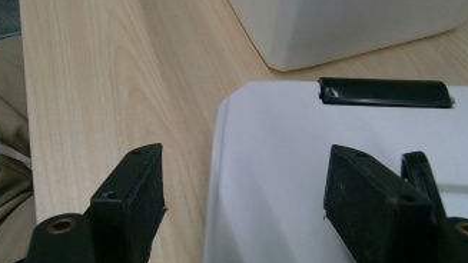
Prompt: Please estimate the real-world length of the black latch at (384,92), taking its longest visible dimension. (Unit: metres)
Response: 0.068m

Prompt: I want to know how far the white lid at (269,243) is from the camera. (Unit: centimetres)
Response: 13.1cm

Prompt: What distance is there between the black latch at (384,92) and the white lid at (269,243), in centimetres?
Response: 10.4cm

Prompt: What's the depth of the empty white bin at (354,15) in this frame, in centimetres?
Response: 17.8cm

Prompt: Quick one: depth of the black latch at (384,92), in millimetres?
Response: 166mm

